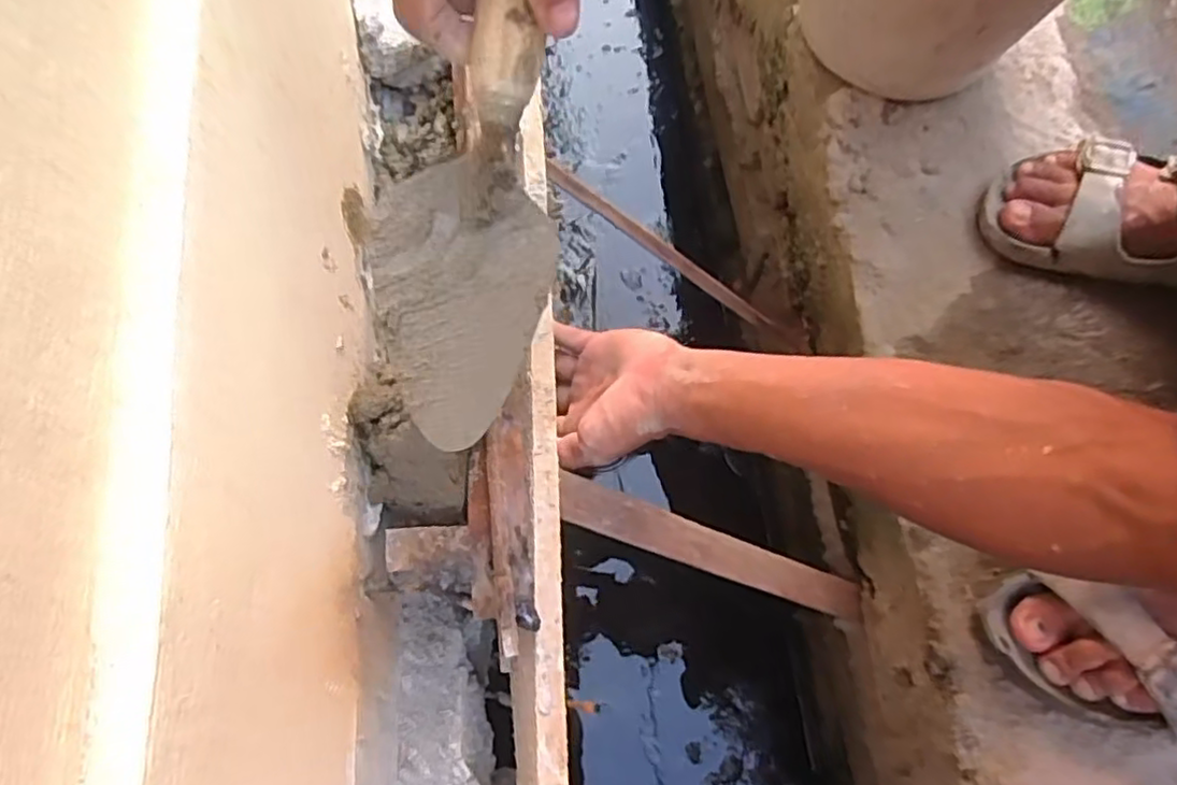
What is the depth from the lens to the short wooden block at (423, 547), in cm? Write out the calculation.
Opposite edges: (384, 553), (471, 544)
Real span parallel to the image plane ≈ 5.1 cm
Span in pixels = √((471 - 384)² + (553 - 544)²) = 87 px
Focal length ≈ 720 px
Depth = focal length × real span / span in pixels = 720 × 5.1 / 87 = 42.2 cm
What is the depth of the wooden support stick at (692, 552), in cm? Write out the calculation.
Opposite edges: (559, 493), (861, 609)
Real span parallel to the image plane ≈ 24.3 cm
Span in pixels = √((861 - 559)² + (609 - 493)²) = 324 px
Depth = focal length × real span / span in pixels = 720 × 24.3 / 324 = 54.0 cm
